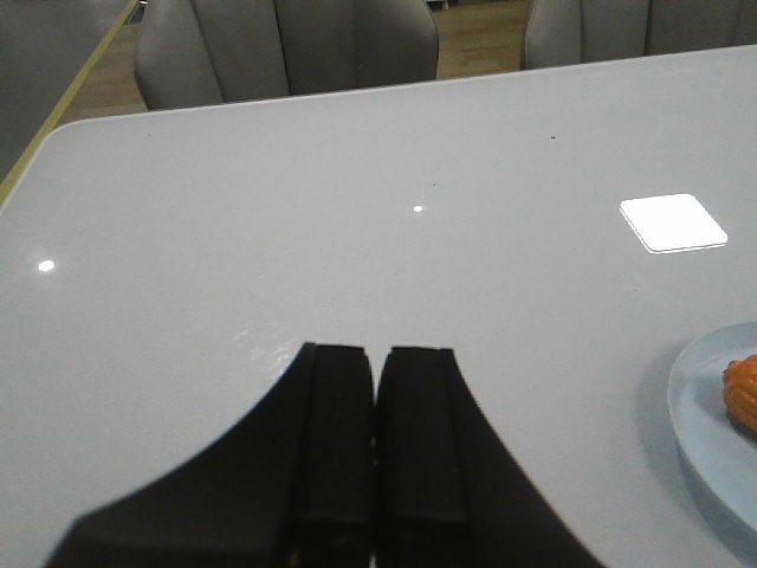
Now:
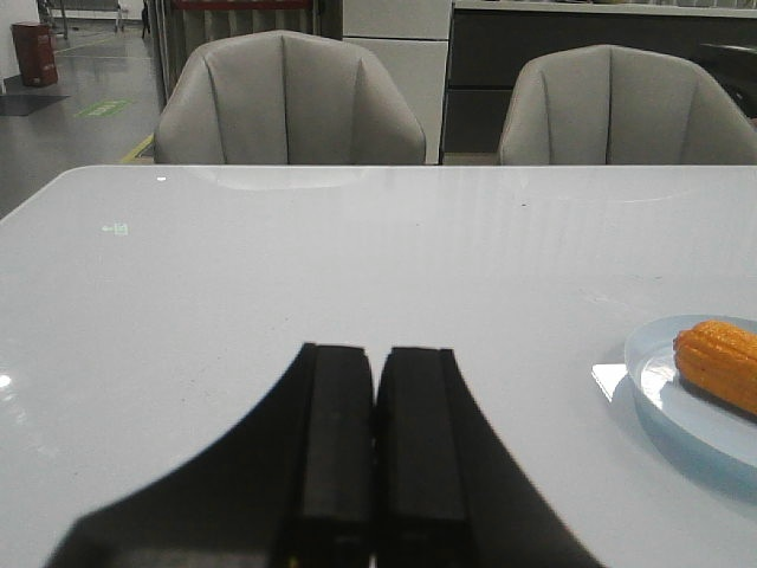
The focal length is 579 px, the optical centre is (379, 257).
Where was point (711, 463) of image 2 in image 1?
[755, 538]
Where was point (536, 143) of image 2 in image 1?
[566, 27]
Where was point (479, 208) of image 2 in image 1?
[502, 148]
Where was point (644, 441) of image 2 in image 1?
[686, 506]
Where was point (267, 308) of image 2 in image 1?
[281, 331]
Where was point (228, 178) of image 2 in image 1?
[222, 123]
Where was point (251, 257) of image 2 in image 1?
[257, 252]
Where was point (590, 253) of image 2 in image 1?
[629, 213]
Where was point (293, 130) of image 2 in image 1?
[287, 30]
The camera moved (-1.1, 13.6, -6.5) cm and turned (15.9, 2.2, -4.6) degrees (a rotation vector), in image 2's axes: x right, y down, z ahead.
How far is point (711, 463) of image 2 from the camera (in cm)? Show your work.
Match in image 1: (755, 538)
Lens distortion: small
With the camera's turn undone = (755, 538) rotated by (-15.9, -2.2, 4.6) degrees = (764, 800)
Shift in y = 800 - 463 = 337 px
Pixels from centre = 800 - 257 = 543 px
Depth = (focal length × move down - pixels from centre × move ahead) / shift = (579 × 13.6 - 543 × (-6.5)) / 337 = (7874.4 - (-3529.5)) / 337 = 11403.9 / 337 = 33.8 cm
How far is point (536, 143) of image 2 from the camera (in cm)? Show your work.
Match in image 1: (566, 27)
Lens distortion: small
With the camera's turn undone = (566, 27) rotated by (-15.9, -2.2, 4.6) degrees = (541, 213)
Shift in y = 213 - 143 = 70 px
Pixels from centre = 213 - 257 = -44 px
Depth = (focal length × move down - pixels from centre × move ahead) / shift = (579 × 13.6 - (-44) × (-6.5)) / 70 = (7874.4 - 286) / 70 = 7588.4 / 70 = 108.4 cm
